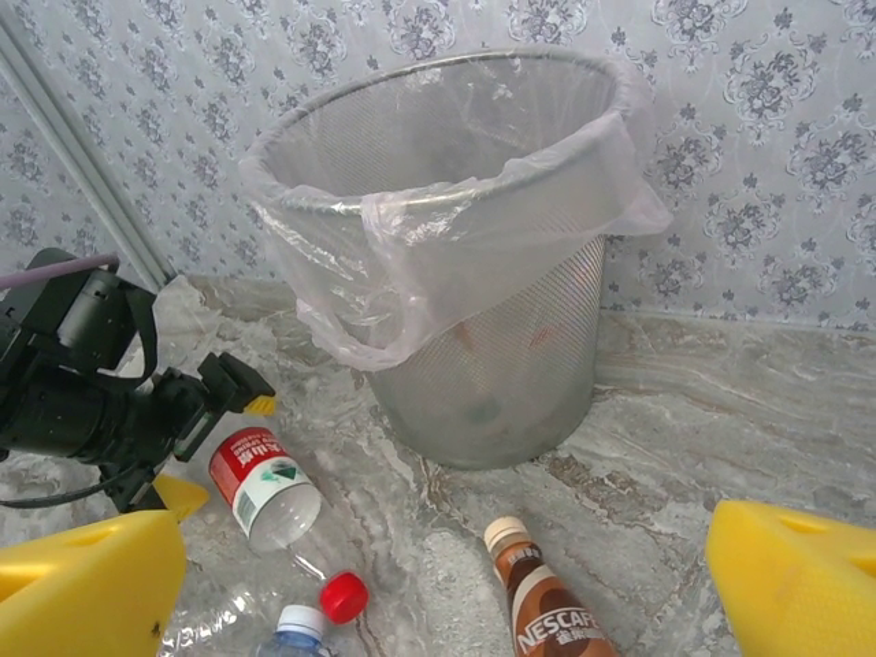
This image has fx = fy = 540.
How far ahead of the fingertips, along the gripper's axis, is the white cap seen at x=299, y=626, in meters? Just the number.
0.174

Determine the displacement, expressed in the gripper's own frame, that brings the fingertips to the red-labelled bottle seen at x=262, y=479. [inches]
5.7 left; 8.8 down; 10.7 forward

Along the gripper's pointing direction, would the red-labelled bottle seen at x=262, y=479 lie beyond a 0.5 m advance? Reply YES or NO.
NO

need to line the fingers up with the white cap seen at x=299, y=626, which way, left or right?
left

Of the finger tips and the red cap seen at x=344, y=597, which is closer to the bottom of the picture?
the red cap seen at x=344, y=597

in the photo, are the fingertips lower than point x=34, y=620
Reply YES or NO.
NO

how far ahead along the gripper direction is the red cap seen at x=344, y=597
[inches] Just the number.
7.2

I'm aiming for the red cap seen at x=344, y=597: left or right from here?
left

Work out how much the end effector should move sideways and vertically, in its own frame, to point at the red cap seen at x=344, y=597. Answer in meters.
0.066 left; 0.251 down

